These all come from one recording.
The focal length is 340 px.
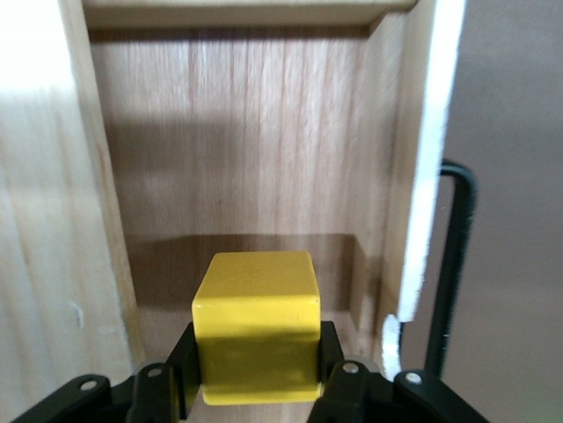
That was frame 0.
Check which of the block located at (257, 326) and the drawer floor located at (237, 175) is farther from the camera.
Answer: drawer floor
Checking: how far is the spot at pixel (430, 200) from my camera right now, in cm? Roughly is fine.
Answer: 14
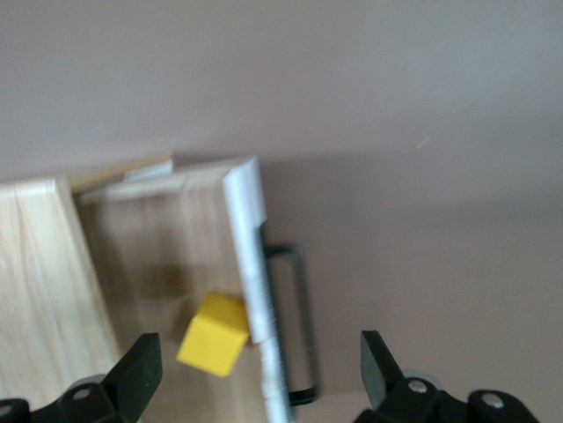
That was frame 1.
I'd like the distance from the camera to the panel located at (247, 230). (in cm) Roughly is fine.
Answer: 27
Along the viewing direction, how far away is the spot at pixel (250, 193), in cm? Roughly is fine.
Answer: 30
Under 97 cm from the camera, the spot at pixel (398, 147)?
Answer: Yes
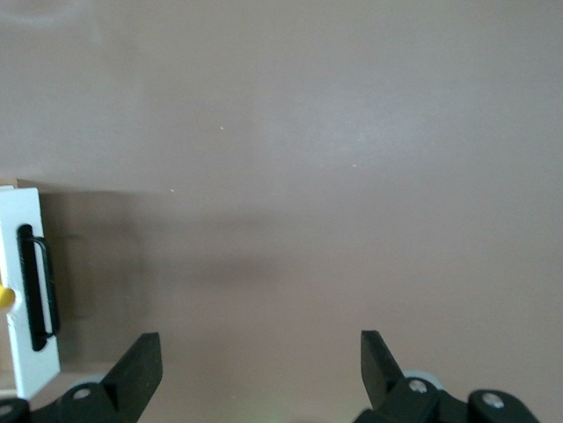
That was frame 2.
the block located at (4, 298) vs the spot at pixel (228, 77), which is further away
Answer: spot at pixel (228, 77)
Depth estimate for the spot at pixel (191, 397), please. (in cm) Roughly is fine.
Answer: 72
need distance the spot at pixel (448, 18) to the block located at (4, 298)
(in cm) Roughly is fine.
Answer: 84
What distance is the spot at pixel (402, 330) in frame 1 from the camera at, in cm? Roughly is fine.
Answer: 48
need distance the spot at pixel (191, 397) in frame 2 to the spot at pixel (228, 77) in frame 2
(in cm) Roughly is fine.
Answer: 65
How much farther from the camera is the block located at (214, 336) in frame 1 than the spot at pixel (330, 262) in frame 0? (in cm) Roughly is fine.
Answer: 13
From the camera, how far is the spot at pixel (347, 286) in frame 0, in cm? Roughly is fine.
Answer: 21
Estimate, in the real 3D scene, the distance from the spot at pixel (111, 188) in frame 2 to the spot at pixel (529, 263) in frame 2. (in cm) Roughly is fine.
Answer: 82
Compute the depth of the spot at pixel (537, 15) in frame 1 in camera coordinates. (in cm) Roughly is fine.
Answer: 36
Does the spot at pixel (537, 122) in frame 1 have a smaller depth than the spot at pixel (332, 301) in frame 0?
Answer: No
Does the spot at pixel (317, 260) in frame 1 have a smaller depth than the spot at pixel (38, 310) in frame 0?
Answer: No
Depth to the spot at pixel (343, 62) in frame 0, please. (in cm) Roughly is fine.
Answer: 17
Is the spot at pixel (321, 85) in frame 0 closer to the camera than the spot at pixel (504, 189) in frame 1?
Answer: Yes
